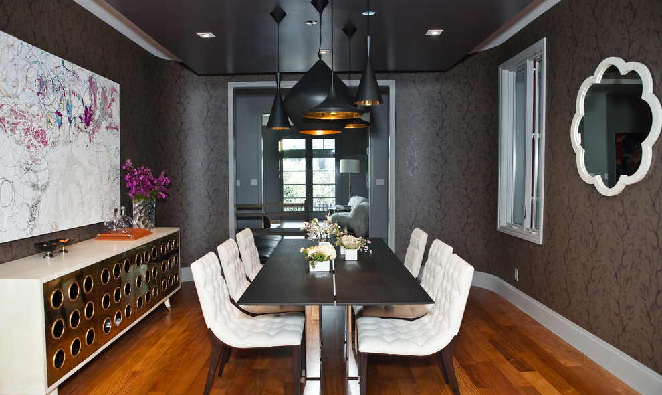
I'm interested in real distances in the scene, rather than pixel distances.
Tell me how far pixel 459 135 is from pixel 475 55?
98 cm

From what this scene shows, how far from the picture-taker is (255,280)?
8.89 ft

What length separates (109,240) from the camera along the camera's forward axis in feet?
11.9

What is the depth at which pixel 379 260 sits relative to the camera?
10.7ft

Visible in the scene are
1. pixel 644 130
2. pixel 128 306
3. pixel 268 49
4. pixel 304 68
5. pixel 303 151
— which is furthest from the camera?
pixel 303 151

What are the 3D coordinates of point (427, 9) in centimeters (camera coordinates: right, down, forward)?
(74, -144, 318)

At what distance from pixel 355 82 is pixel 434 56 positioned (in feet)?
4.39

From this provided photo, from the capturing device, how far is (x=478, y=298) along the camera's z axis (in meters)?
4.66

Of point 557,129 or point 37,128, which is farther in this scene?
point 557,129

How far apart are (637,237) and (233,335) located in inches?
103

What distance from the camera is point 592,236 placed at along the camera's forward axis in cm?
315

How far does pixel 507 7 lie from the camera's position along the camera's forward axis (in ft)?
10.4

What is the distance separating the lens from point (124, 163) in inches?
169

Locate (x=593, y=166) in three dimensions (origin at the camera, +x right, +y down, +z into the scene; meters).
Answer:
(1.97, -0.23, 3.12)

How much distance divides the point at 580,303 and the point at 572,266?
296 millimetres

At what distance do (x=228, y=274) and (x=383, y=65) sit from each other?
10.5ft

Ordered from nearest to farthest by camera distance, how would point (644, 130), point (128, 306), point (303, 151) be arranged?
point (644, 130)
point (128, 306)
point (303, 151)

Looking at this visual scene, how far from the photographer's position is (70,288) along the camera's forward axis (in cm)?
261

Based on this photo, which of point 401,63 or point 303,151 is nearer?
point 401,63

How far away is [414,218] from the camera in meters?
5.49

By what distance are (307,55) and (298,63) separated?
0.36 metres

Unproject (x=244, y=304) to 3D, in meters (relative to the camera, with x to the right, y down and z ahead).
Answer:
(-0.46, 0.57, 2.21)
